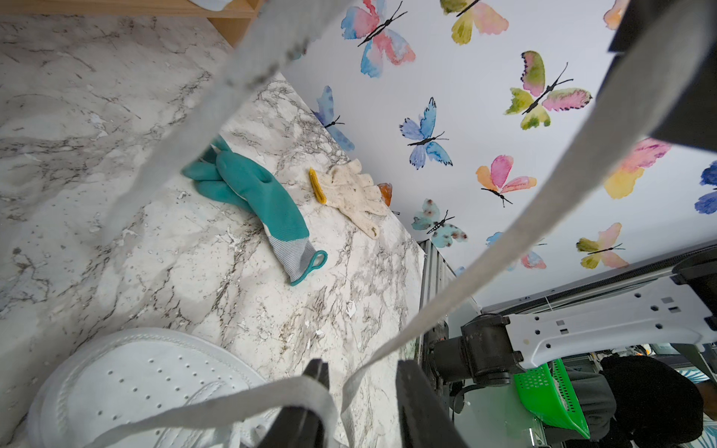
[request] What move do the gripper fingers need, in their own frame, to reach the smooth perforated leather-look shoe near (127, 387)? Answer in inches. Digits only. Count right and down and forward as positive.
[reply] -5.3, 2.1, 1.1
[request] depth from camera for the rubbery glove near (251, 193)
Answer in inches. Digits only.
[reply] 11.2
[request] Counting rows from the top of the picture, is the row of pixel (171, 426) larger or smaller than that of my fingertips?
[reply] larger
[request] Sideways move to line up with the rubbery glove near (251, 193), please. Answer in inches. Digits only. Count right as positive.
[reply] -4.9
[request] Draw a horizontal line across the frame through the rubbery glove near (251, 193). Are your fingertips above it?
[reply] no
